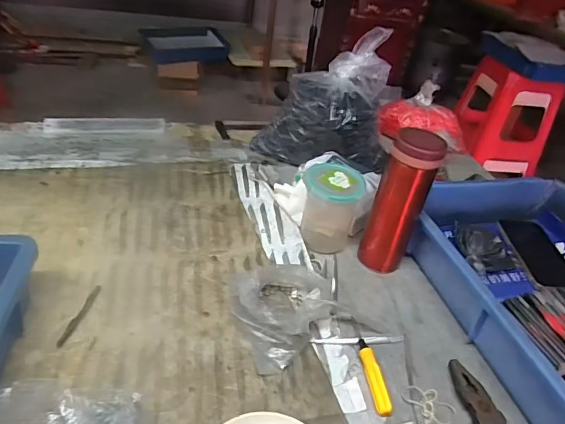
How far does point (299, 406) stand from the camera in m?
0.422

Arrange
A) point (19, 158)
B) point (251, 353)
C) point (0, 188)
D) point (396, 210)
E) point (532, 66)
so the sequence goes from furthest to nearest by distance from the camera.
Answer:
point (532, 66) → point (19, 158) → point (0, 188) → point (396, 210) → point (251, 353)

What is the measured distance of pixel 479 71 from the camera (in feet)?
7.289

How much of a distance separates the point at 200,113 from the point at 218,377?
2.450 m

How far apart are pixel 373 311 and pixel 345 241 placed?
0.116 meters

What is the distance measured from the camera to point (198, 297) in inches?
20.38

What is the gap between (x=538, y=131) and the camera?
2.173 meters

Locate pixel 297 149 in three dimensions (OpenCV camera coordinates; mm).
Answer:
(26, -106, 755)

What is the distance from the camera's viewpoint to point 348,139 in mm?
722

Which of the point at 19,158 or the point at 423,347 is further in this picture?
the point at 19,158

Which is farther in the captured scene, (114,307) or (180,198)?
(180,198)

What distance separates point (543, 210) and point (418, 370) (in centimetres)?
41.0

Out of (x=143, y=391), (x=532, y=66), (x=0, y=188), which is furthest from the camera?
(x=532, y=66)

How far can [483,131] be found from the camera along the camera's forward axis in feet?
6.909

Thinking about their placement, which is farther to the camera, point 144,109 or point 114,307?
point 144,109

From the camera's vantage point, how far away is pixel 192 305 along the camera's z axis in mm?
506

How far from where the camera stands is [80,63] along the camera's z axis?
102.07 inches

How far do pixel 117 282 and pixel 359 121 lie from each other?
0.435 m

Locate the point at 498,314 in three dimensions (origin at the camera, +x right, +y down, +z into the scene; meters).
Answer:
(0.224, 0.107, 0.461)

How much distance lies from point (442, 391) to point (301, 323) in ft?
0.546

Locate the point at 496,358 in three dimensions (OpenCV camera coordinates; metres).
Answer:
(0.231, 0.158, 0.479)

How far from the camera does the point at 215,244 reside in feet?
1.950

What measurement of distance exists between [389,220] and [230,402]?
28.9 cm
